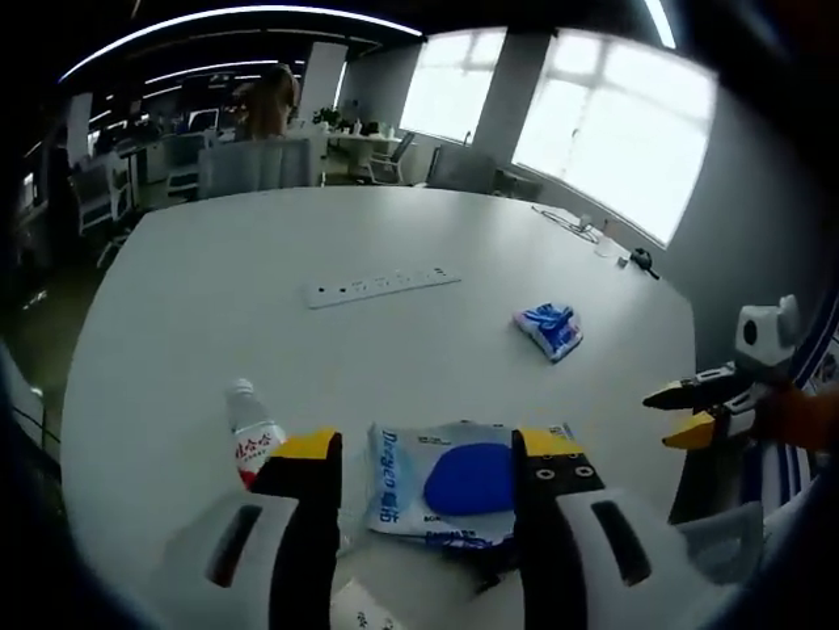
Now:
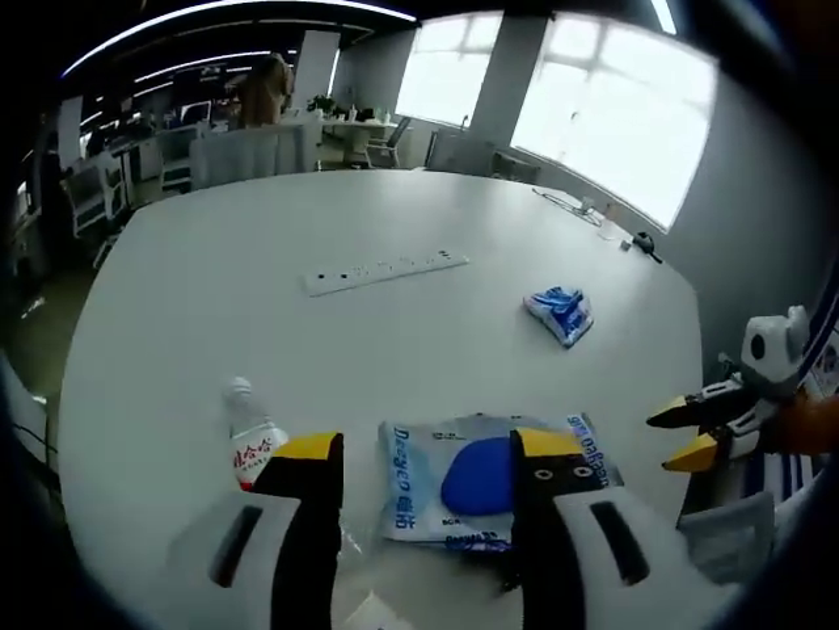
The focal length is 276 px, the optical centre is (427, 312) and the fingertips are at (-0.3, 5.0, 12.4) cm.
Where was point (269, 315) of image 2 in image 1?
[270, 324]
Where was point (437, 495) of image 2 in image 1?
[420, 494]
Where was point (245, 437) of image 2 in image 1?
[247, 432]
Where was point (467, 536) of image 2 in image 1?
[446, 532]
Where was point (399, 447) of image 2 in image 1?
[387, 448]
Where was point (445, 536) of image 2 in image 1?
[425, 531]
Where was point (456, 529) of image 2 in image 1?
[437, 526]
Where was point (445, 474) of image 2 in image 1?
[428, 475]
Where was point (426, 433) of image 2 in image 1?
[413, 437]
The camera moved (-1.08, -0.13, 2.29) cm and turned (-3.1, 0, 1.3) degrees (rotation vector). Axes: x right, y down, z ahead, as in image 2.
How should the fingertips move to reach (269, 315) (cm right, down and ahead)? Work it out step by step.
Same point in image 1: (270, 324)
Lens distortion: too large to triangulate
Depth by eye ≈ 30.2 cm
Right of the camera ≈ -19.5 cm
Down from the camera ≈ 0.4 cm
Offset = (right, down, depth) − fingertips = (-19.5, 0.4, 30.2) − (-0.3, 5.0, 12.4) = (-19.2, -4.6, 17.8) cm
Between the fingers? no
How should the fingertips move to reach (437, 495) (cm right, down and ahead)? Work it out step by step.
Same point in image 1: (420, 494)
Lens distortion: large, but it mostly cancels out here
With the camera's turn undone = (420, 494) rotated by (3.1, 0, -1.3) degrees = (424, 473)
Shift in y = 473 − 495 = -22 px
Pixels from centre = 473 − 312 = 161 px
Depth = (focal length × move down − pixels from centre × move ahead) / shift = (276 × (-0.13) − 161 × 2.29) / (-22) = (-35.88 − 368.69) / (-22) = -404.57 / (-22) = 18.4 cm
Right of the camera ≈ 0.8 cm
Down from the camera ≈ 14.5 cm
Offset = (right, down, depth) − fingertips = (0.8, 14.5, 18.4) − (-0.3, 5.0, 12.4) = (1.1, 9.5, 6.0) cm
Between the fingers? no
